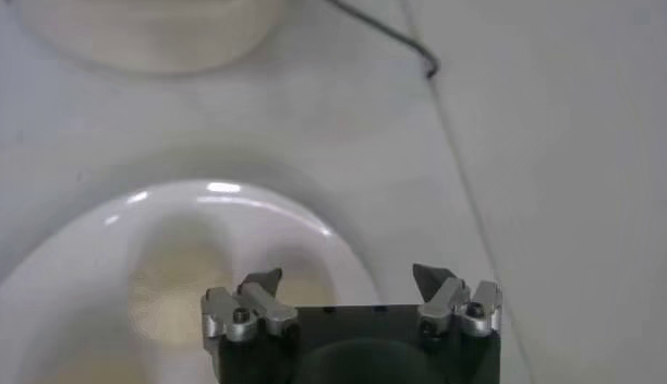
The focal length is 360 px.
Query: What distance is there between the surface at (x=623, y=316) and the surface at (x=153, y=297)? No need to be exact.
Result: 556 mm.
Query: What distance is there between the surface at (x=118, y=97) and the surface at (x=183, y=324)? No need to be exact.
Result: 239 mm.
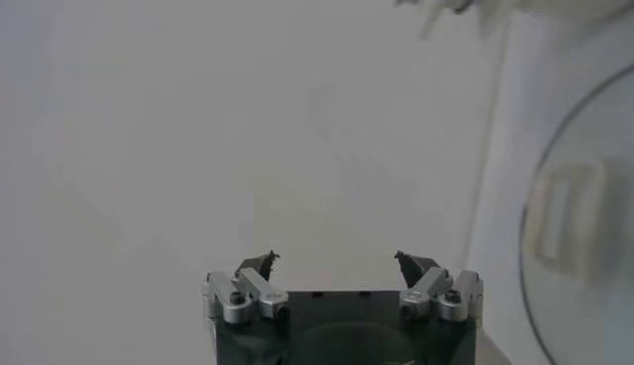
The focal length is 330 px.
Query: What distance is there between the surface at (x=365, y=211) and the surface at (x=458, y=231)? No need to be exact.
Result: 177 mm.
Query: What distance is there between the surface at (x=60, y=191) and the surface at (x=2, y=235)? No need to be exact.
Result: 124 mm.
